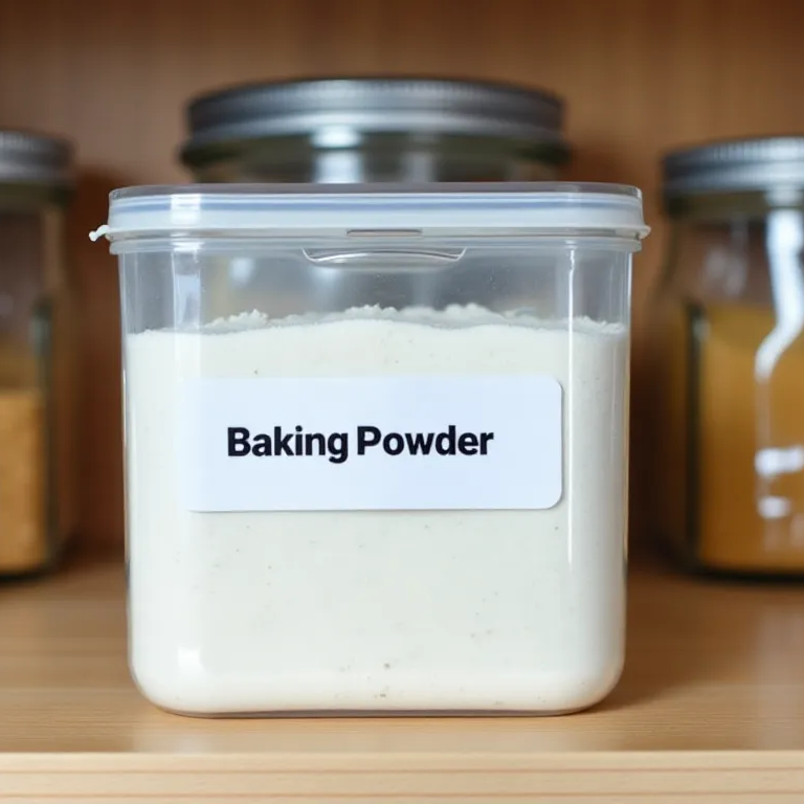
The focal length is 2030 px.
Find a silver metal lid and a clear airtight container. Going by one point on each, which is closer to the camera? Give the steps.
Silver metal lid: at (374, 110), depth: about 60.5 cm
Clear airtight container: at (377, 445), depth: about 46.3 cm
Compare the depths: 46.3 < 60.5
Answer: clear airtight container
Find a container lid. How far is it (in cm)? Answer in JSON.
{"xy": [372, 211], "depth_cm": 46.1}
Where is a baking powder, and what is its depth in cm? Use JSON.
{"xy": [379, 560], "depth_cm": 46.3}
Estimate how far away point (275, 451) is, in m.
0.462
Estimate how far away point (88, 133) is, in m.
0.702
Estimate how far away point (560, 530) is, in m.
0.466
